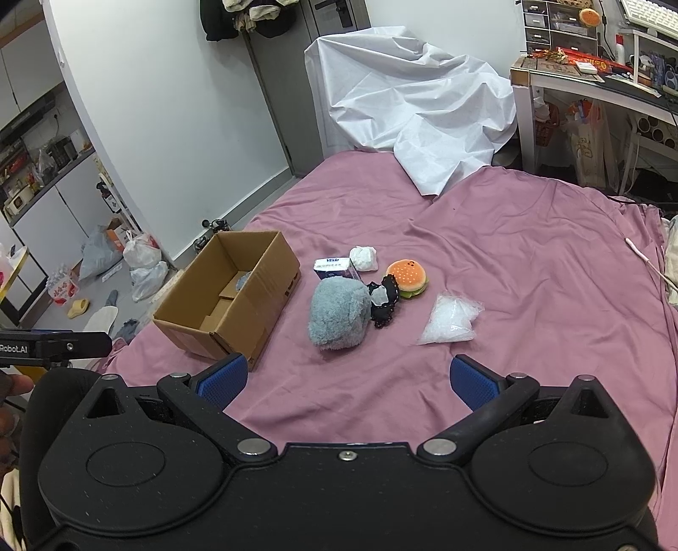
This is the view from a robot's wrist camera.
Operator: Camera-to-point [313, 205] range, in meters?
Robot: ~0.672 m.
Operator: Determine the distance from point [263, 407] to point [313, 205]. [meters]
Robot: ~0.447 m.
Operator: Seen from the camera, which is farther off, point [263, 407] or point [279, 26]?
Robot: Point [279, 26].
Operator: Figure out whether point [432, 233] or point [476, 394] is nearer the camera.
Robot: Point [476, 394].
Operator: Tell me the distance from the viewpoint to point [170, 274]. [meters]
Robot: ~1.437 m.
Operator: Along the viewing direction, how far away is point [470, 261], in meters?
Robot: ~0.445 m.
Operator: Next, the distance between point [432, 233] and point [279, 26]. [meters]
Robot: ~1.251 m.
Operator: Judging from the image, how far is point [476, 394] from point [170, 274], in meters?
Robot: ~1.636 m.
